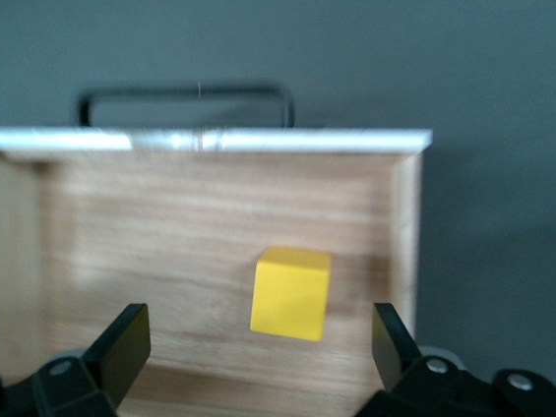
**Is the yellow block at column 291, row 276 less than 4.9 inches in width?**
yes

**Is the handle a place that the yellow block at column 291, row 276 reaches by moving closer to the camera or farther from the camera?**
farther

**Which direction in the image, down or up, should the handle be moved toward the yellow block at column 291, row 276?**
down

